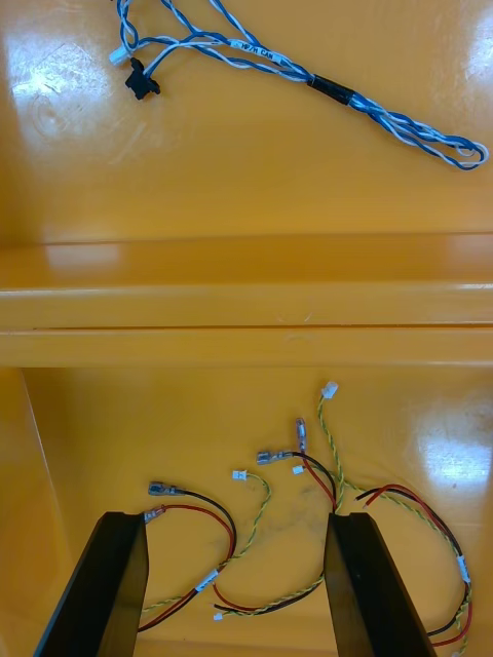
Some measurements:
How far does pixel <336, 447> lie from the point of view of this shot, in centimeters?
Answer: 22.9 cm.
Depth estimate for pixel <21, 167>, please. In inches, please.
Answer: 7.3 in.
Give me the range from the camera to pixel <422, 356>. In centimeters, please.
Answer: 13.7 cm.
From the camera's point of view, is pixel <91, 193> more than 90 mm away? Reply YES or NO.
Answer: YES.
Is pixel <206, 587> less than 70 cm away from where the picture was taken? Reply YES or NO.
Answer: YES.
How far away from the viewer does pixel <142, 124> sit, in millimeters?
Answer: 175 mm.
